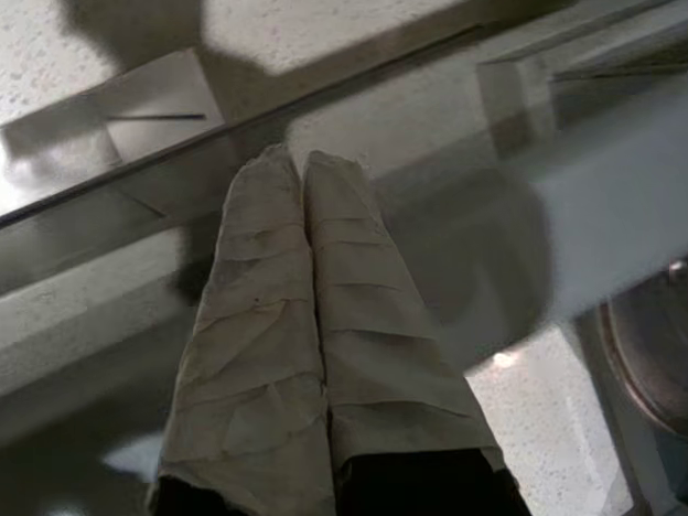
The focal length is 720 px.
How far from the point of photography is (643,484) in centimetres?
52.4

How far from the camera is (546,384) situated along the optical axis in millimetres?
533

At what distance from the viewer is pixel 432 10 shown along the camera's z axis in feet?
1.379

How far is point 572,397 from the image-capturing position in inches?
21.46

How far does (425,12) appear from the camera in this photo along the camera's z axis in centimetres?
41.9

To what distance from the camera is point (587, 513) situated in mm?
574

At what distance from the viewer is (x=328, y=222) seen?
11.2 centimetres

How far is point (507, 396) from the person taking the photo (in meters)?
0.521

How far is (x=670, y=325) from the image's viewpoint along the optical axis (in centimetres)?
49.3
